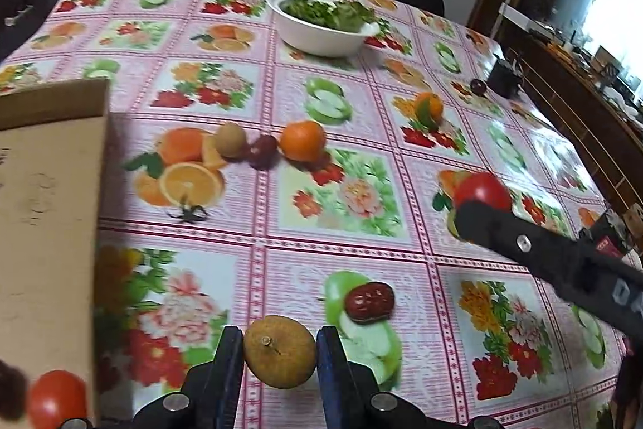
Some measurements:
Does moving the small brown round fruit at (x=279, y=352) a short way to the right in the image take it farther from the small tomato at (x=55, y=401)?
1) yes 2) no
1
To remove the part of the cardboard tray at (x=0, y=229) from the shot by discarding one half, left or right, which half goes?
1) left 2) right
1
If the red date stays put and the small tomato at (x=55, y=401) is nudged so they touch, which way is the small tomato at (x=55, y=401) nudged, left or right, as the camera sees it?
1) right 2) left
1
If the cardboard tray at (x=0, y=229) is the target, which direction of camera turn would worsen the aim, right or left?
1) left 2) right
2
